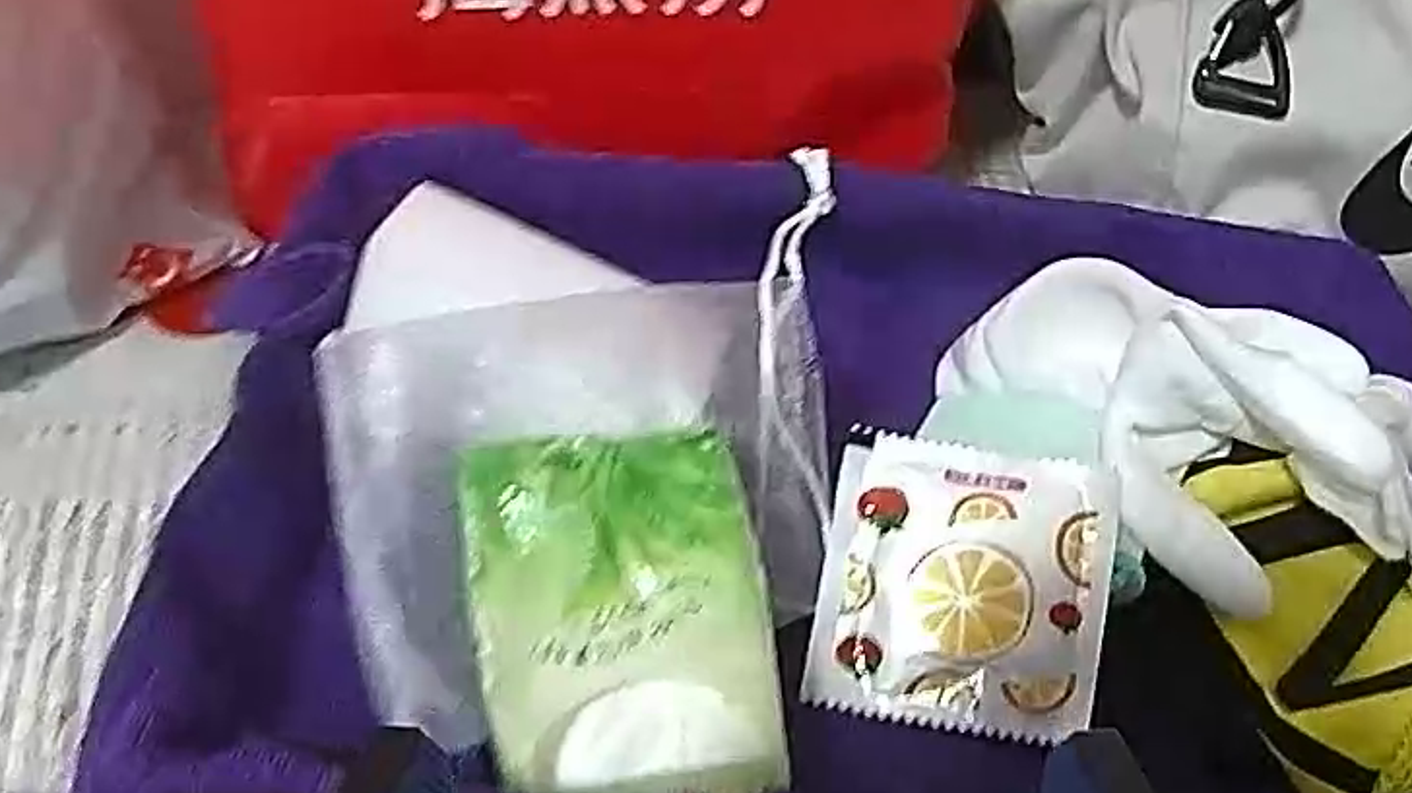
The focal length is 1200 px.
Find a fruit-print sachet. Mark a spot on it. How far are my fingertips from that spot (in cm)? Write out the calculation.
Where the fingertips would meet: at (744, 758), depth: about 13.1 cm
Fruit-print sachet: at (955, 582), depth: about 25.9 cm
Forward = object depth - fingertip depth = 25.9 - 13.1 = 12.8 cm
Right of the fingertips: about 4.6 cm
Down from the fingertips: about -0.5 cm
Total distance = sqrt(forward^2 + right^2 + down^2) = sqrt(12.8^2 + 4.6^2 + (-0.5)^2) = 13.6 cm
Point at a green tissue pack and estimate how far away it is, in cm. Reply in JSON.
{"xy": [621, 613], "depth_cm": 22.2}
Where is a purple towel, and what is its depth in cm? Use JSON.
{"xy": [961, 264], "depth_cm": 35.0}
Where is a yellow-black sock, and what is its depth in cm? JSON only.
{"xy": [1350, 654], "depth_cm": 25.6}
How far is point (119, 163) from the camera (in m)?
0.31
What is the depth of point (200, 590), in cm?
21.4
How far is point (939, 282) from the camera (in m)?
0.35
